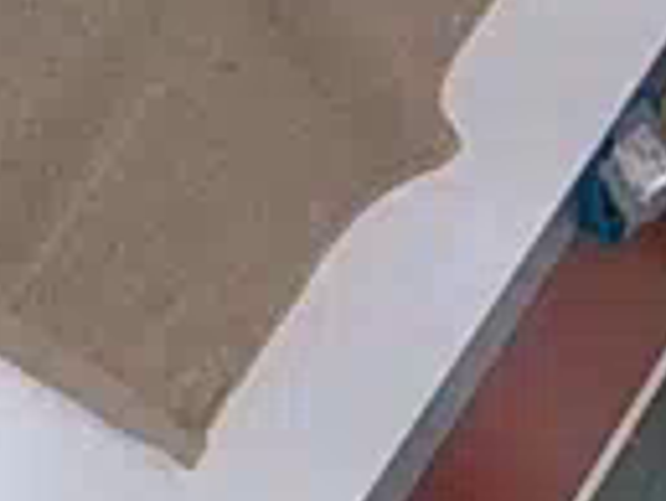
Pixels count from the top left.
The distance between the lens and the spot at pixel (69, 116) is 39.3 cm.
From the lens, the spot at pixel (585, 178) is about 239.9 cm away.
In the depth comparison of the spot at pixel (585, 348) and the spot at pixel (379, 276), the closer one is the spot at pixel (379, 276).
In camera coordinates, the spot at pixel (183, 255) has a depth of 45.9 cm.
